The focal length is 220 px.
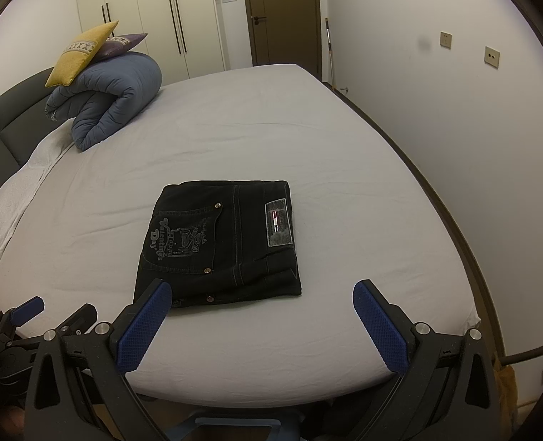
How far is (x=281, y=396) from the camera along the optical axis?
18.4 cm

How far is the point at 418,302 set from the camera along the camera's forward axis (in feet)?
0.730

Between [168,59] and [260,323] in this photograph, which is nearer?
[260,323]

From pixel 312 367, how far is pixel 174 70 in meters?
2.716

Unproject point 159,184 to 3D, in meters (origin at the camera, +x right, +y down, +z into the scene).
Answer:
(-0.238, -0.078, 0.421)

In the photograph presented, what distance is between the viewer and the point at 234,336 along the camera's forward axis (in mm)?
225

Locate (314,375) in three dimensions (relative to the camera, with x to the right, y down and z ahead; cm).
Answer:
(4.7, 16.7, 19.2)

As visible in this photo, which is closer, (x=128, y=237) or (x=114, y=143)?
(x=128, y=237)

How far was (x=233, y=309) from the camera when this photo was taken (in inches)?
9.74

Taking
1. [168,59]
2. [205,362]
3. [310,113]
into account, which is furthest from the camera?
[168,59]

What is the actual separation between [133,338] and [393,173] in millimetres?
448

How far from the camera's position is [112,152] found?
0.585 metres

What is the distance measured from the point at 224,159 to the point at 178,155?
136mm

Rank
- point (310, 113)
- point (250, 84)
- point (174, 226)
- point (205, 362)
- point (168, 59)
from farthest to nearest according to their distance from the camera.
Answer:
point (168, 59) → point (250, 84) → point (310, 113) → point (174, 226) → point (205, 362)

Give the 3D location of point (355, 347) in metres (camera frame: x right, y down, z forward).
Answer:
(0.095, 0.142, 0.202)

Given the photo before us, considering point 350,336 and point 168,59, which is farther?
point 168,59

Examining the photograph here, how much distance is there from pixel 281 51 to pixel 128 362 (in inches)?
119.17

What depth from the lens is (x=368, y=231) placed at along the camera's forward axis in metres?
0.303

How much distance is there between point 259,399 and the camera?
0.184 meters

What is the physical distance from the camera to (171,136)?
56.7 centimetres

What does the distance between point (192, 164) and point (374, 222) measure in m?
0.381

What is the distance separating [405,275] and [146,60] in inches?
52.90

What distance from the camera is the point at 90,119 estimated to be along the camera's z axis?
2.178 feet
